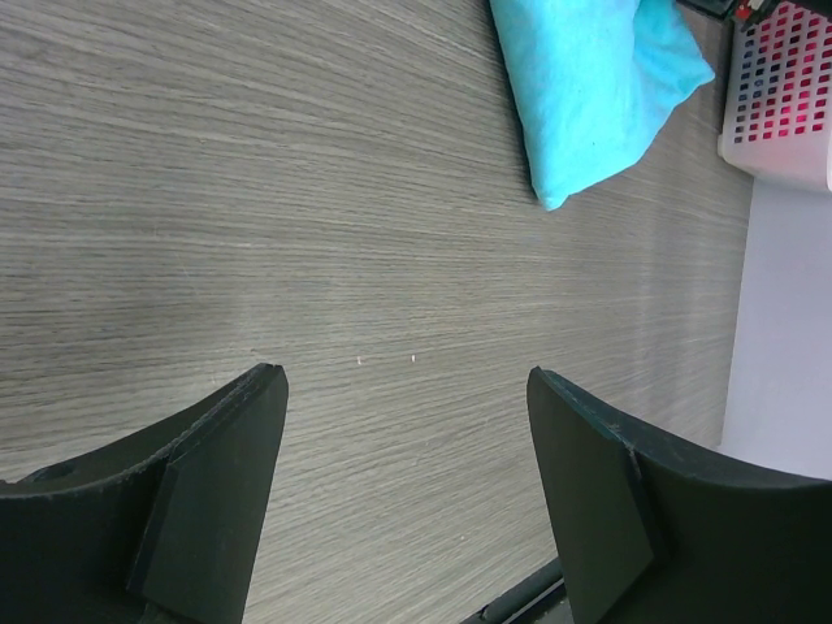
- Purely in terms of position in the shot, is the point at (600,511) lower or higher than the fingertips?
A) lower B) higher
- A) lower
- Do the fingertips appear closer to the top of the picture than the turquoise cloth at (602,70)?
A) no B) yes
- A) no
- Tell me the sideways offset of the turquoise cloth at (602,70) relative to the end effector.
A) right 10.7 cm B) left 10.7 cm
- A) right 10.7 cm
